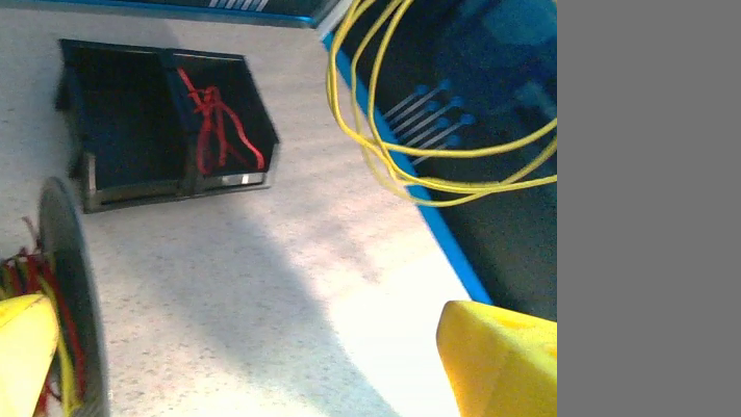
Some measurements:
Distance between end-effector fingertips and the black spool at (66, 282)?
approximately 0.188 m
